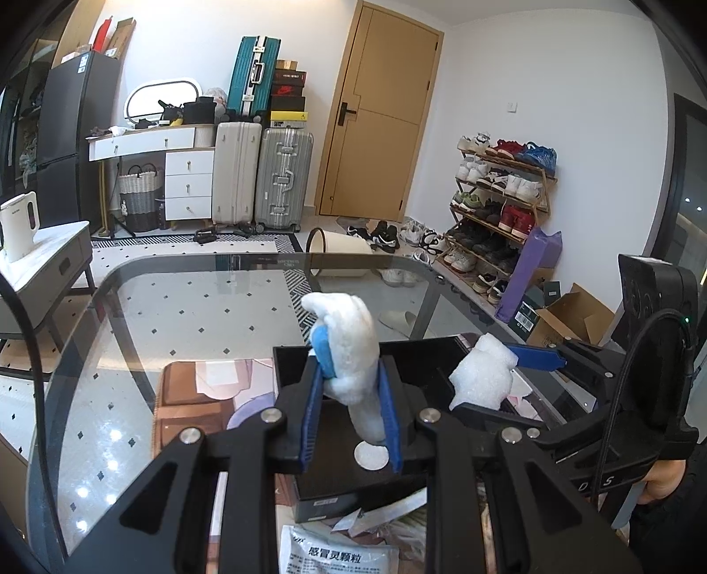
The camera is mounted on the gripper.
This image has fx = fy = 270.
how far away is the spot at <473, 425> from the camera in this shot
[1] 9.1 inches
[2] 4.9 inches
2

What's the camera's distance to the spot at <294, 426>?
[1] 16.4 inches
[2] 2.9 inches
[3] 5.1 inches
[4] 9.2 inches
2

I need the actual distance from the spot at <430, 216> to the spot at <167, 344>, not the on-screen one.
[1] 94.0 inches
[2] 151.4 inches
1

Depth-wise, which is further back, the spot at <167, 344> or the spot at <430, 216>?
[1] the spot at <430, 216>
[2] the spot at <167, 344>
1

What distance is the spot at <233, 202> from the camera at?
[1] 64.1 inches
[2] 25.8 inches
[3] 16.4 inches
[4] 40.7 inches
1

